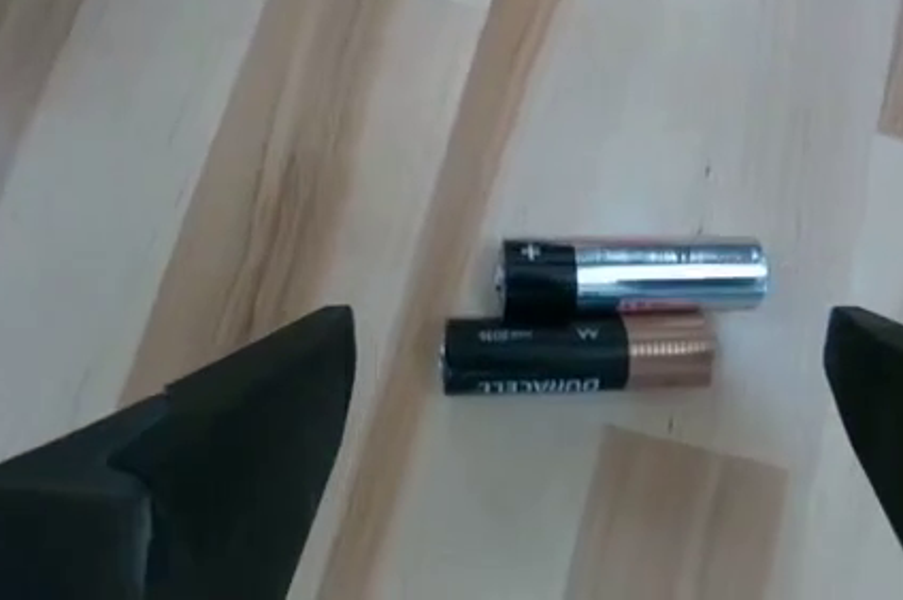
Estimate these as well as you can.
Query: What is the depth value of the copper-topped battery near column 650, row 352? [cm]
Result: 12.6 cm
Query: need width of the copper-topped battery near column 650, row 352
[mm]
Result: 12 mm
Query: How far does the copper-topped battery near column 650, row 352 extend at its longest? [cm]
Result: 5.0 cm
